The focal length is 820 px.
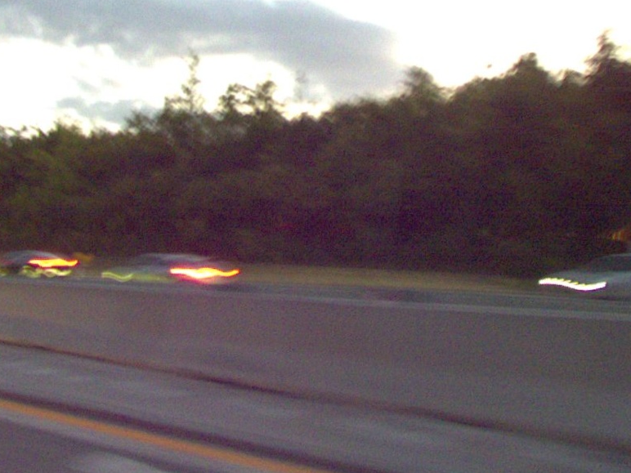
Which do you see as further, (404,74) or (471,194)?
(404,74)

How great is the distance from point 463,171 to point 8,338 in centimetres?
3344

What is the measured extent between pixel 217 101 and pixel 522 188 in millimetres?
26520

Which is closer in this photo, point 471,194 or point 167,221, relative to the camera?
point 471,194

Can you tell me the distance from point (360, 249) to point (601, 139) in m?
12.2

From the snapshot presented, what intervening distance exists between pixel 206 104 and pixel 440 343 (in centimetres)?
6055

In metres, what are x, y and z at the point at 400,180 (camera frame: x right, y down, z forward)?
(4.09, -2.67, 40.48)

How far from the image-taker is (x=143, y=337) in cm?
882

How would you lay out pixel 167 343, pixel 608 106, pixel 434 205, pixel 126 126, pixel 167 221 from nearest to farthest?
pixel 167 343
pixel 608 106
pixel 434 205
pixel 167 221
pixel 126 126

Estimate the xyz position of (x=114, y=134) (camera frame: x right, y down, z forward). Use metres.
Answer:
(-18.63, -9.24, 74.27)

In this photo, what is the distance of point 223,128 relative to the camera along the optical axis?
199 ft

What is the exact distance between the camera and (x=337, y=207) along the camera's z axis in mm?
44489

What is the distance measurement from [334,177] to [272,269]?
7746 millimetres

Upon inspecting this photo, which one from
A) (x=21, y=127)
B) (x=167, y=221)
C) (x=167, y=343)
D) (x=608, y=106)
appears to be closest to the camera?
(x=167, y=343)

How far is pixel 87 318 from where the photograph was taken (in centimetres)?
962

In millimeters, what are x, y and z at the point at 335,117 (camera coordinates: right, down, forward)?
(1334, -8123, 57393)

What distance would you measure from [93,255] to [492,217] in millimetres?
27792

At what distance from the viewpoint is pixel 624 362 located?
18.1 ft

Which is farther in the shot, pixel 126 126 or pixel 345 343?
pixel 126 126

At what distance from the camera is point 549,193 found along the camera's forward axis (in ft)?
117

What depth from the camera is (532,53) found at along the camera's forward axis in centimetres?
4667

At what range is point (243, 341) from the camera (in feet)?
25.6

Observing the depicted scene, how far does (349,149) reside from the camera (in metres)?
45.9
